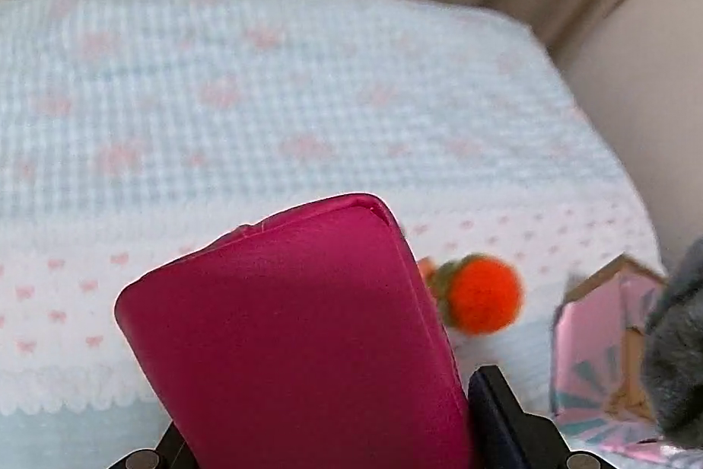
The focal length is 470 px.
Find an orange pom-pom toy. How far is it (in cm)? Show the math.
Position in the image: (479, 295)
Edges: (469, 254), (477, 335)
Span in pixels = √((477 - 469)² + (335 - 254)²) = 81 px
Real span ≈ 8.2 cm
Distance from the camera = focal length · real span / span in pixels = 470 · 8.2 / 81 = 47.6 cm
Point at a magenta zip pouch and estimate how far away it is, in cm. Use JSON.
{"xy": [312, 421], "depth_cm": 8.4}
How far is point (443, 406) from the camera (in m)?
0.09
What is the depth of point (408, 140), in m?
0.57
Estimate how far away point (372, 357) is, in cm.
8.8
